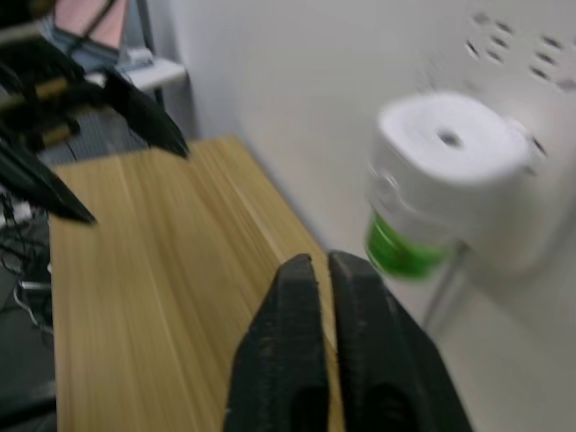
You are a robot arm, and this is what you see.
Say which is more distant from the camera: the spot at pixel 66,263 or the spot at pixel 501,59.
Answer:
Between the spot at pixel 66,263 and the spot at pixel 501,59, the object deeper in the scene is the spot at pixel 66,263.
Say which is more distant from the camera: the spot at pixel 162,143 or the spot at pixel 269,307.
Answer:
Between the spot at pixel 162,143 and the spot at pixel 269,307, the object deeper in the scene is the spot at pixel 162,143.
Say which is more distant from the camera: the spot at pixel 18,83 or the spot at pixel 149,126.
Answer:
Between the spot at pixel 18,83 and the spot at pixel 149,126, the object deeper in the scene is the spot at pixel 149,126.
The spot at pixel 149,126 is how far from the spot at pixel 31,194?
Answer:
The estimated distance from the spot at pixel 149,126 to the spot at pixel 31,194 is 8.4 cm.
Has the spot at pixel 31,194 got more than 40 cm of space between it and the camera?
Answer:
No
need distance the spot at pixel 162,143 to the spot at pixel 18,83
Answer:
The distance from the spot at pixel 162,143 to the spot at pixel 18,83 is 8.1 cm.
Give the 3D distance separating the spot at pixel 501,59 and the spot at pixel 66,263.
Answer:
The distance from the spot at pixel 501,59 to the spot at pixel 66,263 is 46.9 cm.
